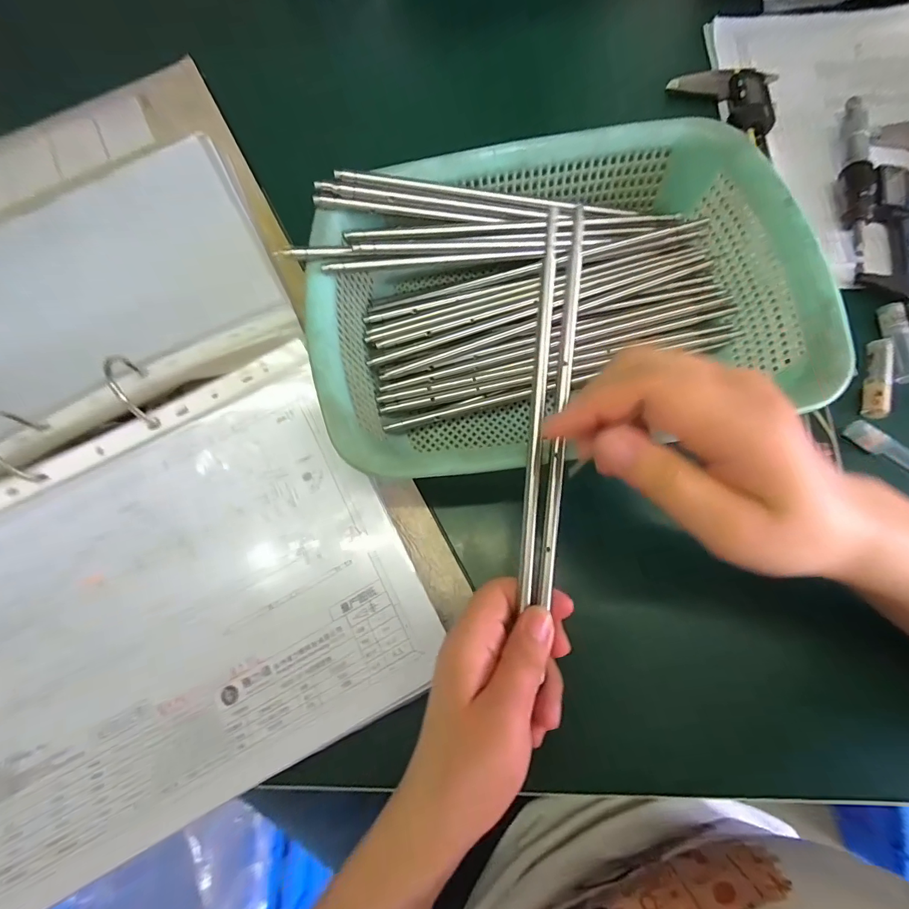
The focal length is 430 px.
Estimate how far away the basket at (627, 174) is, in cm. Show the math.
Endpoints: (308, 353), (824, 253)
Actual size ≈ 35.8 cm
Apparent size = √((824 − 308)² + (353 − 253)²) = 526 px
Distance = focal length × actual size / apparent size = 430 × 35.8 / 526 = 29.3 cm
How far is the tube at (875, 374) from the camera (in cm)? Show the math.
Endpoints: (881, 338), (875, 420)
Actual size ≈ 5.7 cm
Apparent size = √((881 − 875)² + (420 − 338)²) = 82 px
Distance = focal length × actual size / apparent size = 430 × 5.7 / 82 = 29.9 cm
